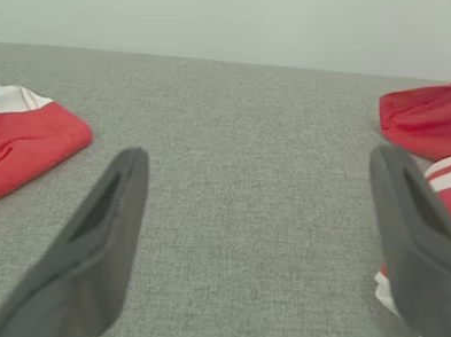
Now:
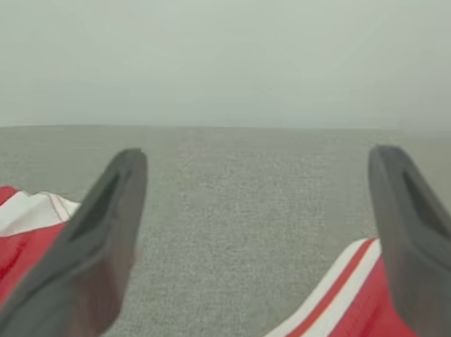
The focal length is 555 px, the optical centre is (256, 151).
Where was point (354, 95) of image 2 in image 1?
[315, 46]
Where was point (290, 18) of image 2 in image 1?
out of view
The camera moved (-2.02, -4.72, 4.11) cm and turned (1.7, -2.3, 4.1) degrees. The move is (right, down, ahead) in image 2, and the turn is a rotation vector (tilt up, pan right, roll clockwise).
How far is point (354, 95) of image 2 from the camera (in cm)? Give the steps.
In image 1: (315, 46)
Lens distortion: small
With the camera's turn undone = (315, 46) rotated by (-1.7, 2.3, -4.1) degrees = (330, 58)
Disparity in y = 58 - 95 = -37 px
Pixels from centre = 58 - 151 = -93 px
Depth = (focal length * move down - pixels from centre * move ahead) / disparity = (555 * (-4.72) - (-93) * 4.11) / (-37) = (-2619.6 - (-382.23)) / (-37) = -2237.37 / (-37) = 60.5 cm
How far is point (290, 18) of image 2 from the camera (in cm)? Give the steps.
In image 1: out of view, so can't triangulate
Depth ≈ 56.5 cm
